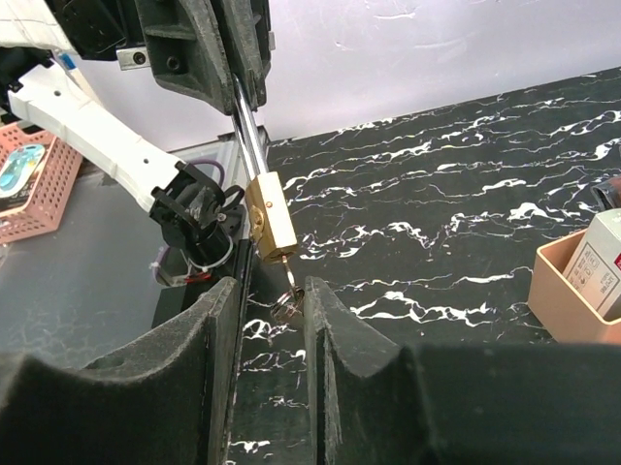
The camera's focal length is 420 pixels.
- Next: the spot at pixel (281, 159) or the spot at pixel (393, 221), which is closer to the camera?
- the spot at pixel (393, 221)
- Next: the spot at pixel (169, 47) or the spot at pixel (148, 166), which is closer to the camera?
- the spot at pixel (169, 47)
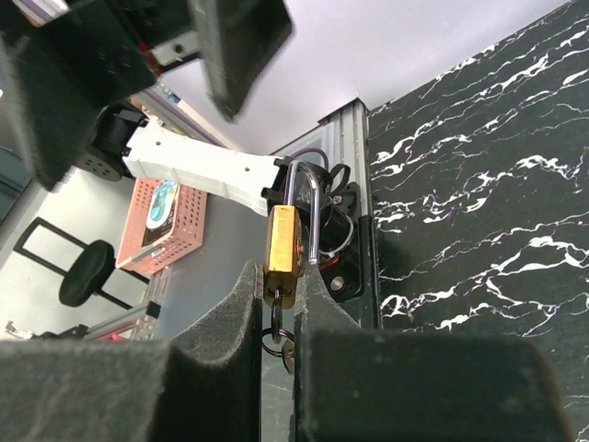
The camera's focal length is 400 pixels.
- Next: the spot at pixel (487, 121) or the spot at pixel (586, 194), which is closer to the camera?
- the spot at pixel (586, 194)
- Next: the spot at pixel (462, 290) or the spot at pixel (546, 352), which is closer to the camera?
- the spot at pixel (546, 352)
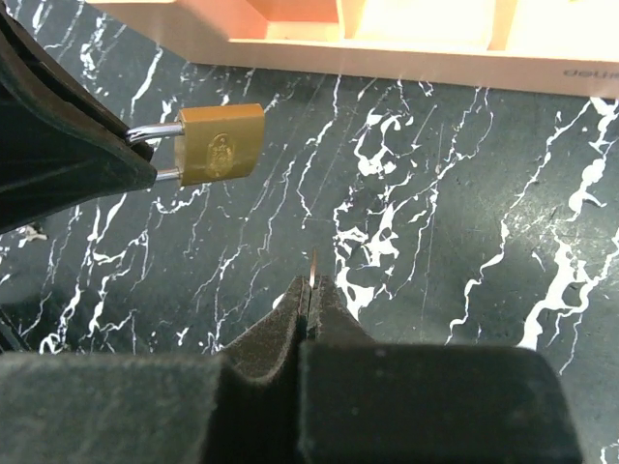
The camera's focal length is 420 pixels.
- Next: the spot at pixel (393, 96) or the spot at pixel (517, 293), which is closer to the camera?
- the spot at pixel (517, 293)
- Next: the spot at pixel (205, 383) or the spot at pixel (148, 150), which is closer to the camera?
- the spot at pixel (205, 383)
